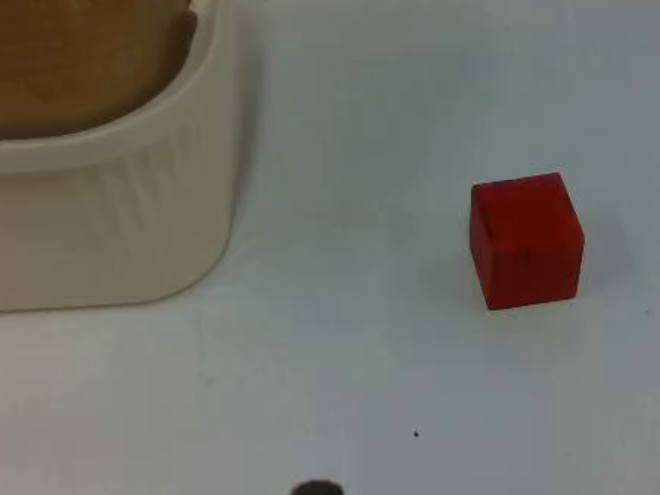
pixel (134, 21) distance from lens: 41.7cm
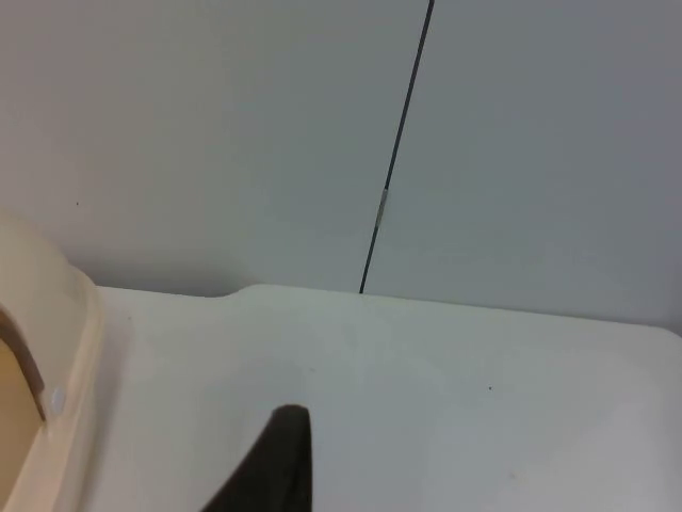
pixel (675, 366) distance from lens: 72.2cm
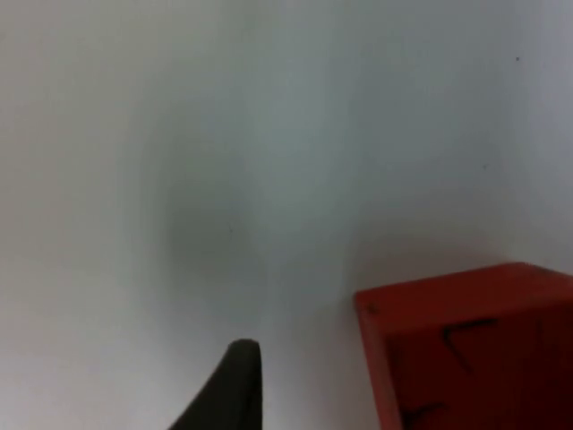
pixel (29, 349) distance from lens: 16.6cm
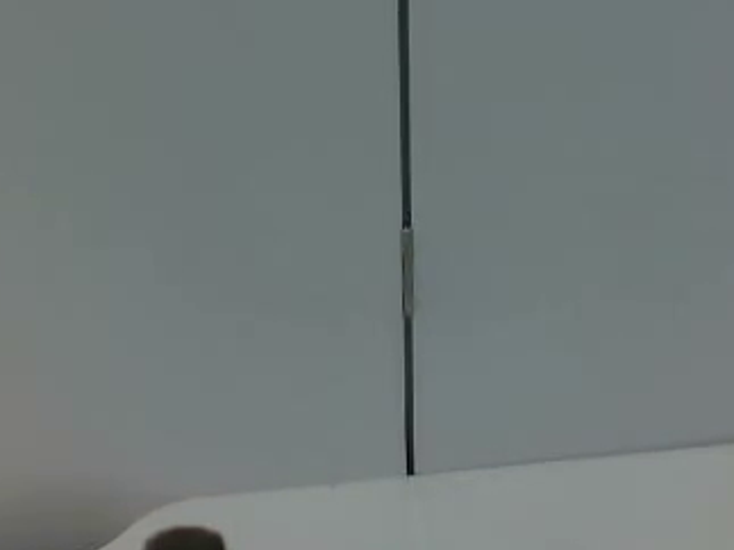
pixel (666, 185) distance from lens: 55.9cm
